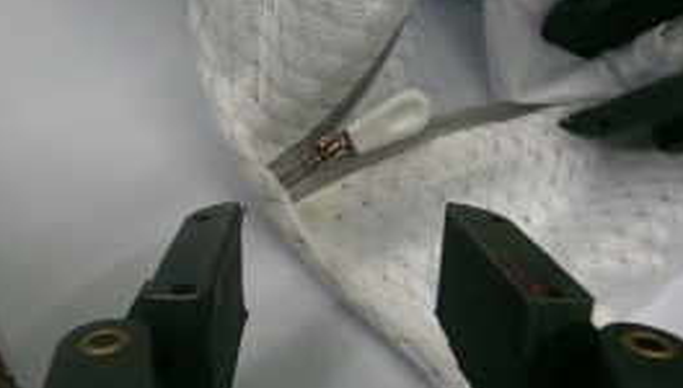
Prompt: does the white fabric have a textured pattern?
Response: Yes, it does.

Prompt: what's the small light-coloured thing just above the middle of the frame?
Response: It's the pull tab on a zipper slider.

Prompt: distance camera the spot at 539,122
Response: Roughly 157 mm from the viewpoint.

Prompt: Is the spot at 342,350 farther from the camera than the grey zipper near 464,117, or is it the other way around?
Response: I'd go with the grey zipper near 464,117.

Prompt: What's the distance from my viewpoint to the spot at 516,228?
Response: Maybe 89 mm.

Prompt: Tell me how far into the scene the spot at 231,231 sits, measured from the camera.
Response: Depth: 87 mm.

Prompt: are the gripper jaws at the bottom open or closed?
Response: The gripper is open, with a wide gap between its jaws.

